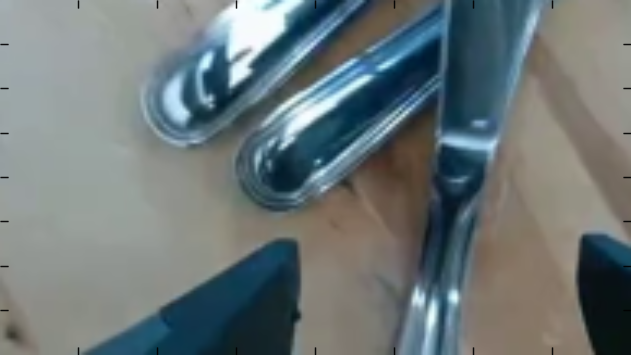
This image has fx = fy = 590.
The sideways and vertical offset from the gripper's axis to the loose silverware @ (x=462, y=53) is 0.004 metres to the right and 0.036 metres up.
